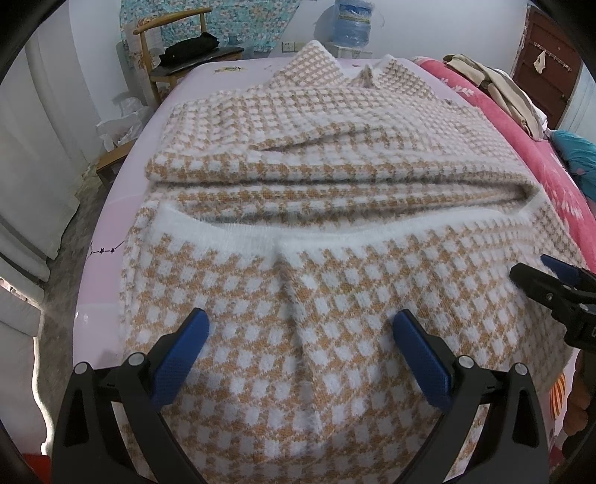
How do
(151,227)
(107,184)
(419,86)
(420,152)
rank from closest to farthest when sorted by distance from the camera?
1. (151,227)
2. (420,152)
3. (419,86)
4. (107,184)

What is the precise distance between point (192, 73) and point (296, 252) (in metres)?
0.48

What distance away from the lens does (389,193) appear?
0.13 metres

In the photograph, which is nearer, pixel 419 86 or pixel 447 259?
pixel 447 259

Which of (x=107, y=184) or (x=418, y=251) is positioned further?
(x=107, y=184)

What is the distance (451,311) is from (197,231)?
0.13 meters

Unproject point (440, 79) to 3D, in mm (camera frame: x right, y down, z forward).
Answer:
(350, -420, 359)

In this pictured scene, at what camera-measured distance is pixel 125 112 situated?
36.32 inches

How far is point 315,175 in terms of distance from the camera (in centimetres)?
13.3

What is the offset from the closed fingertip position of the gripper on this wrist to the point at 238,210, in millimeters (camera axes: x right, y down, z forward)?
(-35, -58, 1)

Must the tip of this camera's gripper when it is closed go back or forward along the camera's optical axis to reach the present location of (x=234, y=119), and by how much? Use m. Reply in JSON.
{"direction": "forward", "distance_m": 0.029}

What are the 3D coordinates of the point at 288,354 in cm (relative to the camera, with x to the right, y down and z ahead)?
(-0.4, 4.6, 9.4)

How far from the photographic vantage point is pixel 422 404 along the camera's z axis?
0.08m

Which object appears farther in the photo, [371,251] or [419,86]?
[419,86]

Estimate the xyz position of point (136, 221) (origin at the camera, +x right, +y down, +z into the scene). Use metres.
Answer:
(-0.099, -0.018, 0.115)

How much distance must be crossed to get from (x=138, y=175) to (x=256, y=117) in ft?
0.41

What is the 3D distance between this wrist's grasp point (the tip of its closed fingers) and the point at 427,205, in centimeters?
10.8

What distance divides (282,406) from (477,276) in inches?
4.49

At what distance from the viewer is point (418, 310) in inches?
3.69

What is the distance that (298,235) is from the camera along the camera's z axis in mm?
118

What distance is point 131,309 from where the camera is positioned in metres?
0.10

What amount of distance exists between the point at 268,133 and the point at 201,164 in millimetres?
59

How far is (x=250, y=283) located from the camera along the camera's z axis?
11.0 centimetres

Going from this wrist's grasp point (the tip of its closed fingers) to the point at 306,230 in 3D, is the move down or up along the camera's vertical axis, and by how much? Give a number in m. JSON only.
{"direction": "up", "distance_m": 0.047}

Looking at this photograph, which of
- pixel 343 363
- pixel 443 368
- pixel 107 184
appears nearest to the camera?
pixel 443 368

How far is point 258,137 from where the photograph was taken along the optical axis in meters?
0.15

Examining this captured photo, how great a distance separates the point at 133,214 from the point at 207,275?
0.10m
